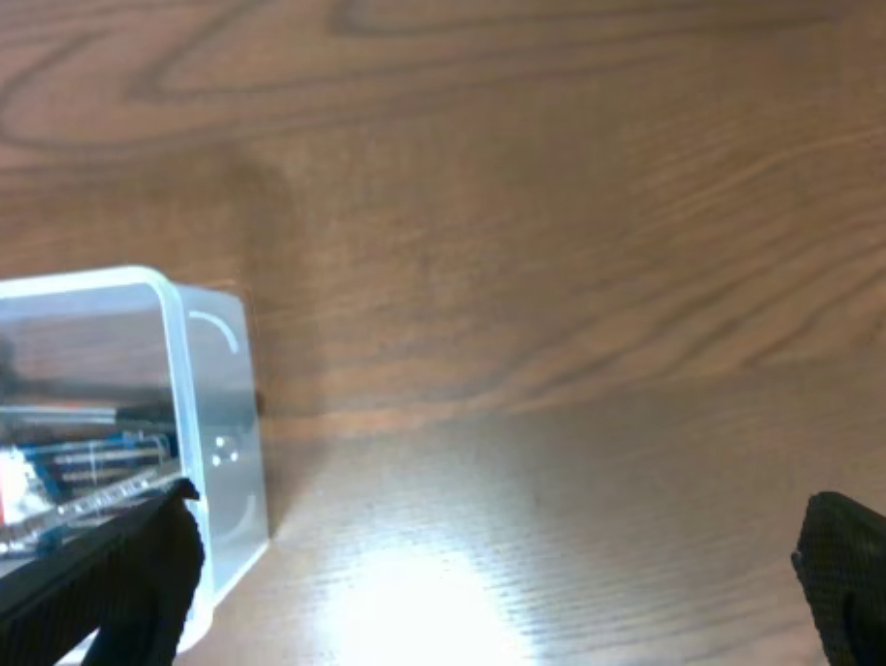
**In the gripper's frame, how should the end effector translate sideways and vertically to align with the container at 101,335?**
left 0.256 m; down 0.108 m

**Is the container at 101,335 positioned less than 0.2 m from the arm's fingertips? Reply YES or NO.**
NO

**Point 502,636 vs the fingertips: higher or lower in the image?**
lower

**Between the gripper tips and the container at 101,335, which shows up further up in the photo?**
the container at 101,335

